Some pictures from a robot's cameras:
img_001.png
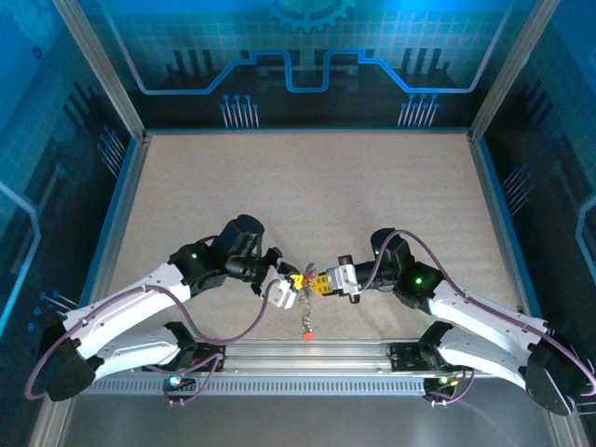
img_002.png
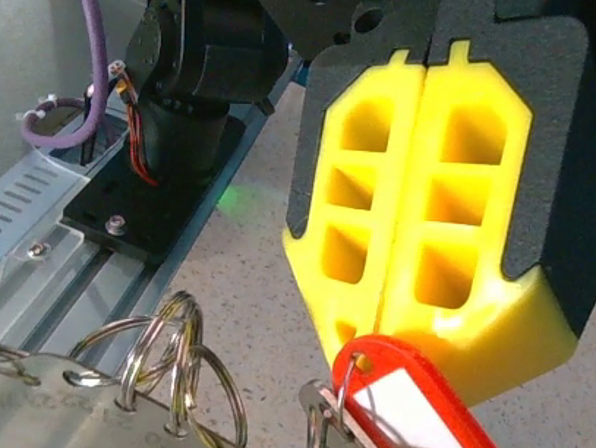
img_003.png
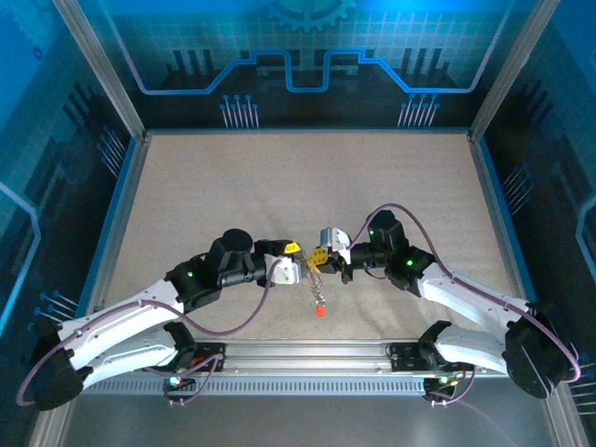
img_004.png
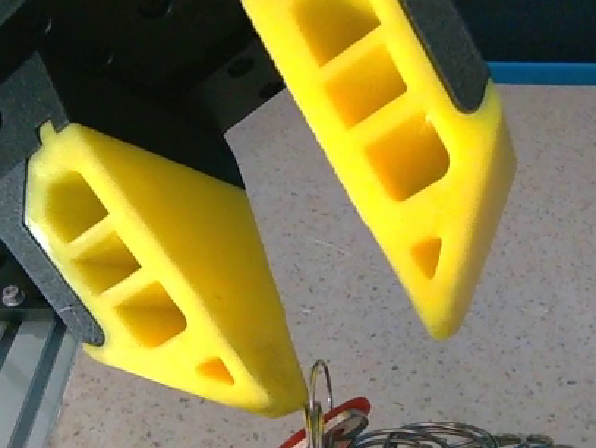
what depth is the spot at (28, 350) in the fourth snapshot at 13.5 inches
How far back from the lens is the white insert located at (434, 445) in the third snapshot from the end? 3.4 inches
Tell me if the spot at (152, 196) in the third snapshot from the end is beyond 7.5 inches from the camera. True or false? True
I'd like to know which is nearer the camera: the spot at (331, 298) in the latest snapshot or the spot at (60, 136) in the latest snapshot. The spot at (60, 136) in the latest snapshot
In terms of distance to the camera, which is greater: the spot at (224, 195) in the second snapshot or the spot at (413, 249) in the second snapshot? The spot at (224, 195) in the second snapshot
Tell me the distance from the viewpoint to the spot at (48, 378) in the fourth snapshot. 12.9 inches
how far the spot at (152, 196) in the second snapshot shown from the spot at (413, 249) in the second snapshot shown 12.9 inches
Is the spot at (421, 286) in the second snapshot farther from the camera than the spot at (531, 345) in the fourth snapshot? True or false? False
